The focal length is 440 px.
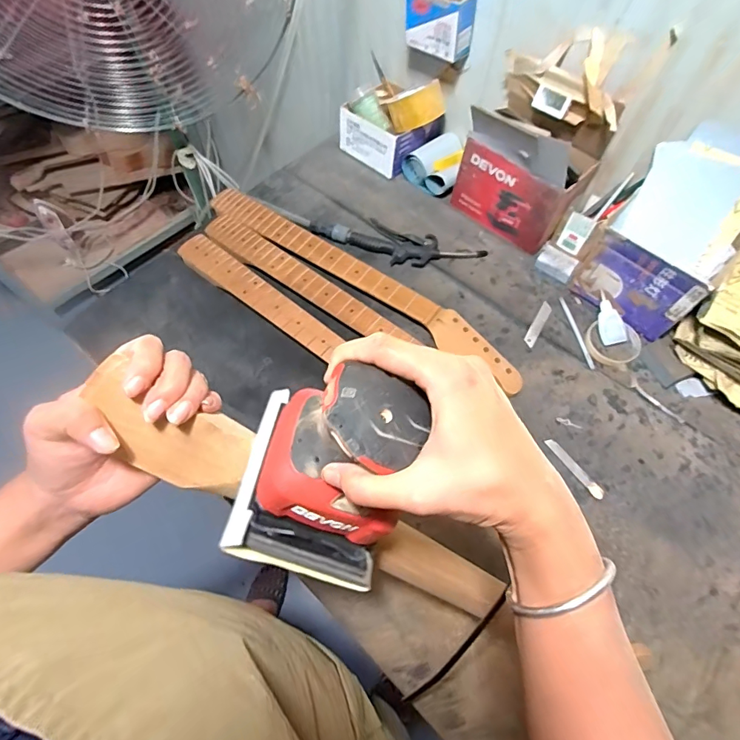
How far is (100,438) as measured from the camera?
27.3 centimetres

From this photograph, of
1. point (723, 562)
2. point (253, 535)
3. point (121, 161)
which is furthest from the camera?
point (121, 161)

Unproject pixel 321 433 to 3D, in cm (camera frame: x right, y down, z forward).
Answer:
(-3.1, 4.0, 27.6)

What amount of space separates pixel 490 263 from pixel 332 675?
66.8cm

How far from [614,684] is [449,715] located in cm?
36.7

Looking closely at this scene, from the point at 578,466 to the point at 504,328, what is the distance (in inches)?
9.61

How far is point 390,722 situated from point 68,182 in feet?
6.079

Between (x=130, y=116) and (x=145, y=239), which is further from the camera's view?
(x=145, y=239)

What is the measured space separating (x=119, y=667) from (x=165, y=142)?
1.858 meters

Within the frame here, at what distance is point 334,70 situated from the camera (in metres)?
1.130

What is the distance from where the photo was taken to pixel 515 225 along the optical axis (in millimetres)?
794

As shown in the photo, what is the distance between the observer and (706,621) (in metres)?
0.540

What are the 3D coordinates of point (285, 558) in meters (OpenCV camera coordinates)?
(-0.057, 0.127, 0.298)

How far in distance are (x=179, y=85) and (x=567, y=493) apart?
1.205 meters

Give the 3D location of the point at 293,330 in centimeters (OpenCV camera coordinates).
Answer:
(-12.4, -6.3, 71.1)

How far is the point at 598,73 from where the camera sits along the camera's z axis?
0.645m

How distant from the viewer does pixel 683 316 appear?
2.171ft

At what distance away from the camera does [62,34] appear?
2.762ft

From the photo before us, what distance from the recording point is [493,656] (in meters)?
0.518

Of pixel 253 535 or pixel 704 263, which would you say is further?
pixel 704 263

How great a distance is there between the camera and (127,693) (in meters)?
0.179

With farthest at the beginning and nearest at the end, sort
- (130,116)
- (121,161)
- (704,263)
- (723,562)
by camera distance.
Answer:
1. (121,161)
2. (130,116)
3. (704,263)
4. (723,562)

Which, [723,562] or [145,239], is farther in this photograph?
[145,239]
